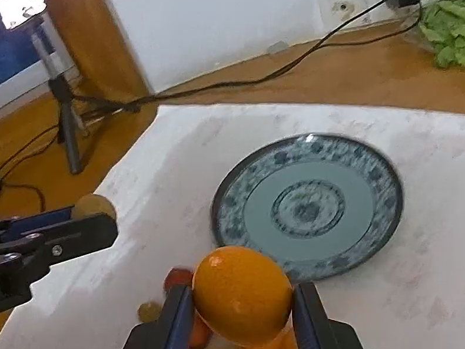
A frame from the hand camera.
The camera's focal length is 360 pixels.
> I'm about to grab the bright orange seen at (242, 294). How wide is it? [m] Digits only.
0.034
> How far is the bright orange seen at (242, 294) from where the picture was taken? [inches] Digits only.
4.4
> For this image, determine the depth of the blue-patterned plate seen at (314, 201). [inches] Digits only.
13.0
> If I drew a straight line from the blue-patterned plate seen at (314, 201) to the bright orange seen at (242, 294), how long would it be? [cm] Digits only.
23.0
